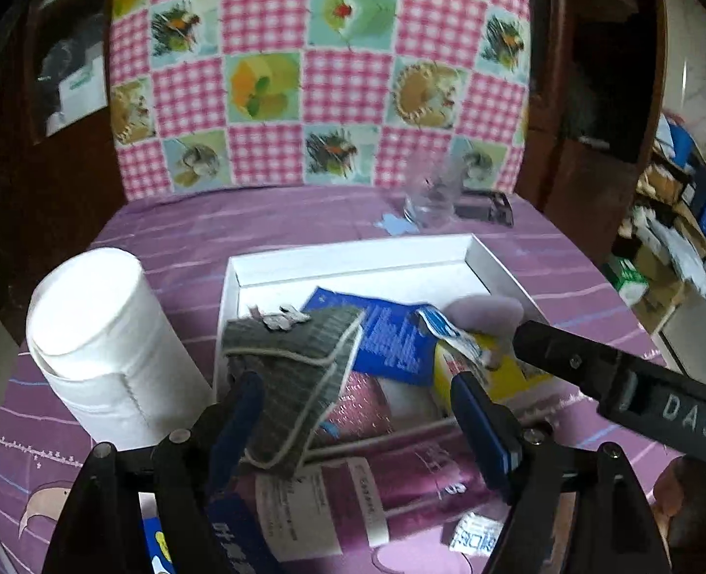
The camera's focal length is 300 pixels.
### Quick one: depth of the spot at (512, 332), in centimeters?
The camera is 22.8cm from the spot at (512, 332).

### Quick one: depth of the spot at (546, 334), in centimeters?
The camera is 11.0cm from the spot at (546, 334).

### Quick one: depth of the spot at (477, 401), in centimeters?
The camera is 8.8cm from the spot at (477, 401).

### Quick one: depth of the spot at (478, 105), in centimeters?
The camera is 39.6cm from the spot at (478, 105).

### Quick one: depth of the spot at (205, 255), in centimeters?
The camera is 35.2cm from the spot at (205, 255).

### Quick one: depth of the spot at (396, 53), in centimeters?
The camera is 32.8cm from the spot at (396, 53).

